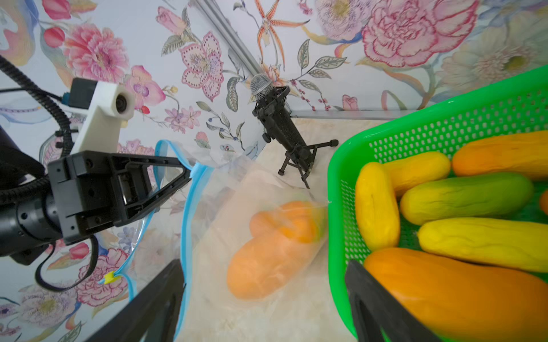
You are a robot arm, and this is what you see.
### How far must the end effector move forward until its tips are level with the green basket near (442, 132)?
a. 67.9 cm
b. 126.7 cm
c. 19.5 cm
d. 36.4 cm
c

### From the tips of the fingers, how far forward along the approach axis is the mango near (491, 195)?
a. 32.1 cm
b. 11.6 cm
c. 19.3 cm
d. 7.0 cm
b

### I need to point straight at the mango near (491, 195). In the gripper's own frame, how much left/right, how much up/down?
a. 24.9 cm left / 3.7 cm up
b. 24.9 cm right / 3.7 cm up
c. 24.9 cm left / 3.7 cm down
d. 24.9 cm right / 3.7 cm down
d

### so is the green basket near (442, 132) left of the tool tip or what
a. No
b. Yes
a

